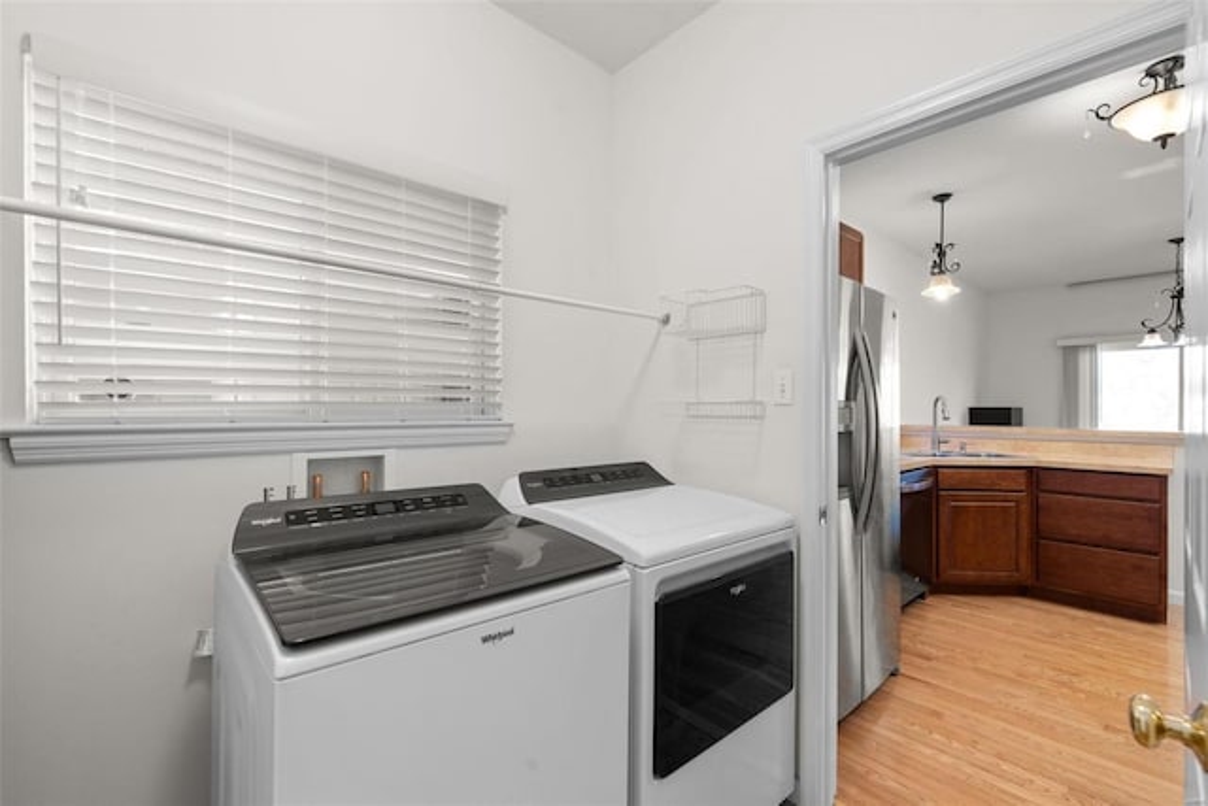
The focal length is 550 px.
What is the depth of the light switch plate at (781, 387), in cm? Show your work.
Edges: (782, 368), (782, 406)
Physical size ≈ 12.3 cm
Size in pixels = 406 − 368 = 38 px
Depth = focal length × physical size / size in pixels = 550 × 12.3 / 38 = 178.0 cm
